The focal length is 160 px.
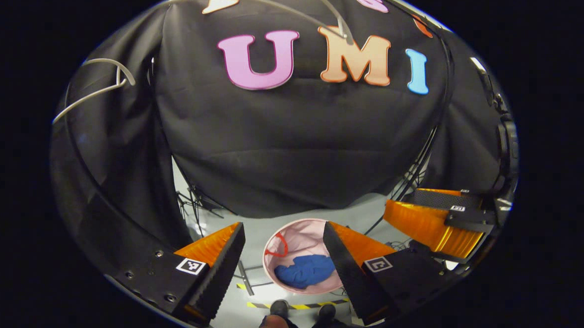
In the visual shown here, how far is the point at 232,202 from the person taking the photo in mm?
901

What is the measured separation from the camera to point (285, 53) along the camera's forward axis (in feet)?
1.430

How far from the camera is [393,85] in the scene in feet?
1.684

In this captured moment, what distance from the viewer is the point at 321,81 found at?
498 mm

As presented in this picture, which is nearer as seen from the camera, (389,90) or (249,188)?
(389,90)

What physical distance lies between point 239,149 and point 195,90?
1.109 ft

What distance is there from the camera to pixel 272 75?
0.482 metres

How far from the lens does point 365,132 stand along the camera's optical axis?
0.645 m

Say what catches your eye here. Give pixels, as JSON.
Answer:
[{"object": "pink laundry hamper", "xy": [298, 232]}, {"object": "striped floor tape", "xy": [302, 306]}]

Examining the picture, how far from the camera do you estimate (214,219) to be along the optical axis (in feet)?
3.350

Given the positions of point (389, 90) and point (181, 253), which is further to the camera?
point (389, 90)

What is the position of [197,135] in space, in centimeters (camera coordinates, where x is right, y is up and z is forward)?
(-38.8, 13.8, 56.4)

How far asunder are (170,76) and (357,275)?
775 millimetres

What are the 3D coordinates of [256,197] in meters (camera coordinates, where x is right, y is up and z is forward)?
(-0.200, -0.215, 0.860)

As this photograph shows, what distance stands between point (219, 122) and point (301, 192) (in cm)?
56.5

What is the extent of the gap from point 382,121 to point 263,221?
1.012 meters

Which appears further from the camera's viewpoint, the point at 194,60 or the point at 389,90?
the point at 389,90

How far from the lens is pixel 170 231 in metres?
0.552
